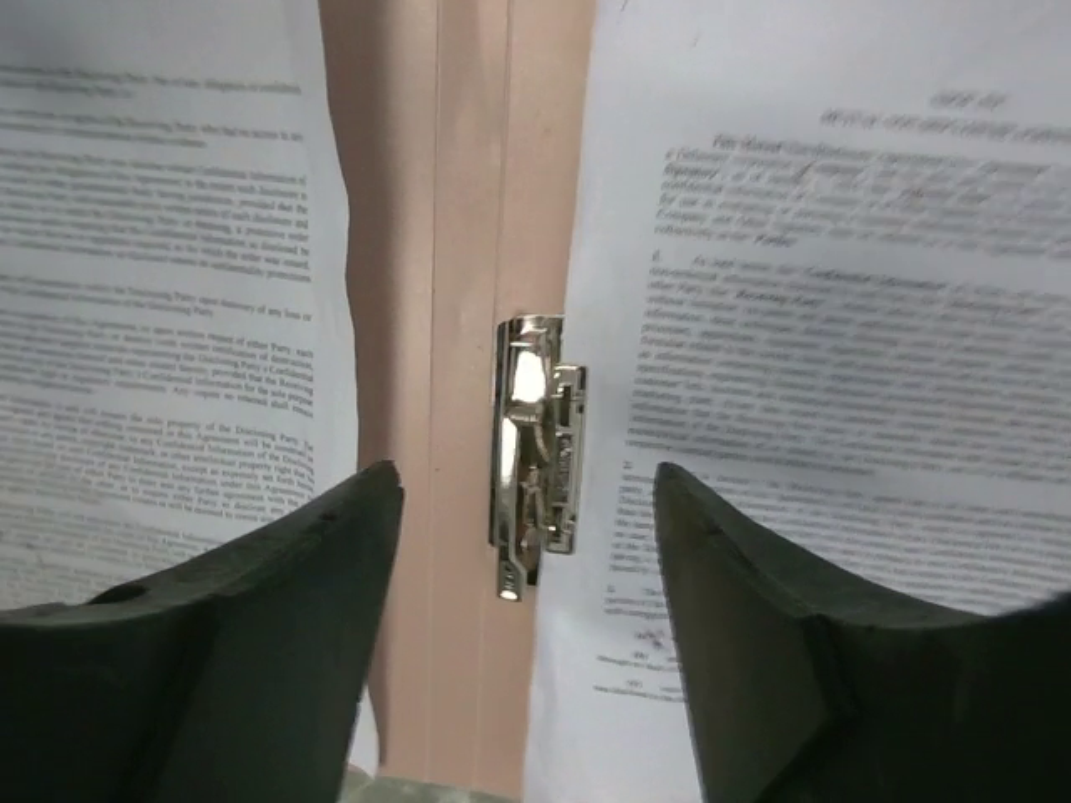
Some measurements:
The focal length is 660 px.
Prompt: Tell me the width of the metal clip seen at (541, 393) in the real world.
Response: 3.1 cm

